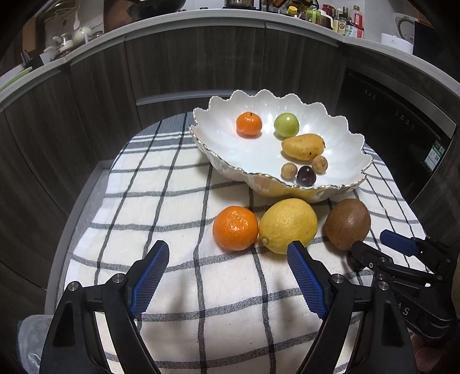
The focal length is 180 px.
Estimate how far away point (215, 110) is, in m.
0.293
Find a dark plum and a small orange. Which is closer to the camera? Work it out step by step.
Dark plum: at (306, 175), depth ≈ 22.2 cm
Small orange: at (249, 124), depth ≈ 29.1 cm
Compare the depths: 22.2 < 29.1
Closer: dark plum
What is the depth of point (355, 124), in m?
0.578
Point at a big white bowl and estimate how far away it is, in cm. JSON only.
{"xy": [267, 155], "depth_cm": 27.8}
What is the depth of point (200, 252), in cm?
17.1
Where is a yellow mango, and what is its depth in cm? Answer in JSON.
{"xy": [302, 147], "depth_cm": 24.7}
